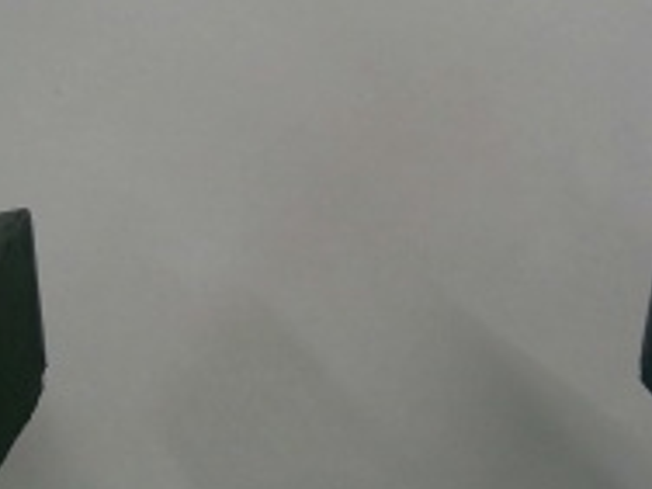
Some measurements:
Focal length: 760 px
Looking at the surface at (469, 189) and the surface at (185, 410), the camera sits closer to the surface at (185, 410).
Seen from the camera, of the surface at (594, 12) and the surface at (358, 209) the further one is the surface at (594, 12).
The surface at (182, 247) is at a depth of 13.4 cm.
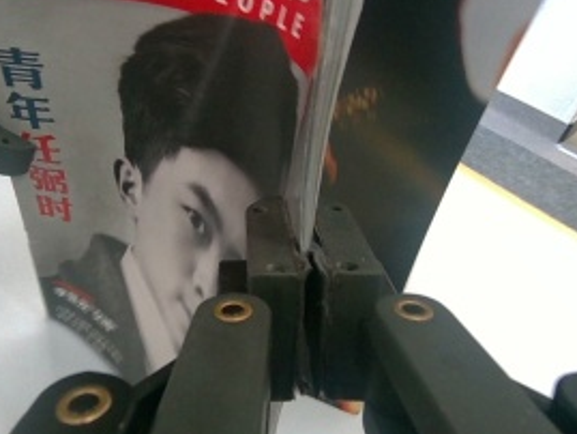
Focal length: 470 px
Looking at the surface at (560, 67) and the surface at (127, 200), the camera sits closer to the surface at (127, 200).
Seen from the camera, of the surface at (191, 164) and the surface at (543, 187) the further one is the surface at (543, 187).
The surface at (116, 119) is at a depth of 17.2 cm.
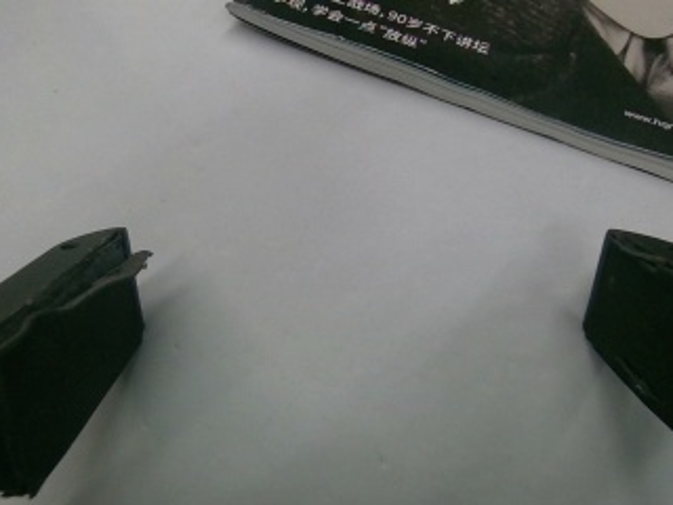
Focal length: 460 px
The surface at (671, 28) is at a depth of 12.5 cm.
